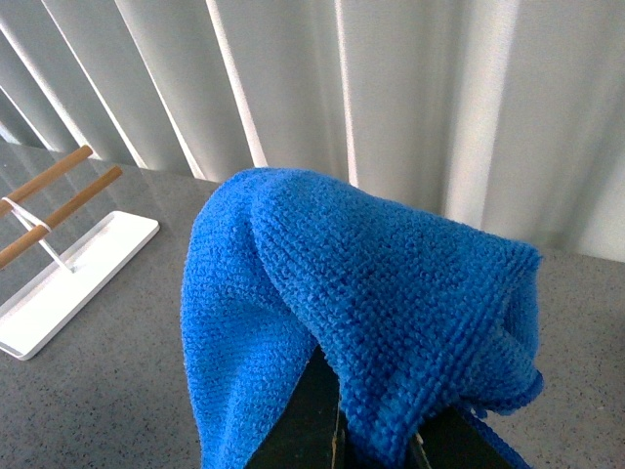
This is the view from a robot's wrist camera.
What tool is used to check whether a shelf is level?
A spirit level
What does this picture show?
A blue cloth is bunched up at the gripper above a dark grey speckled surface, with a pale ridged panel behind it and a white base holding wooden rods at the left.
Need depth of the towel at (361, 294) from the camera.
71 millimetres
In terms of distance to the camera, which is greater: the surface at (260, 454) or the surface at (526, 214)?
the surface at (526, 214)
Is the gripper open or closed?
Hard to tell, the cloth hides it
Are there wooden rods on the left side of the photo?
Yes, there are
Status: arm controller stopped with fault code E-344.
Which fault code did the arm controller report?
E-344
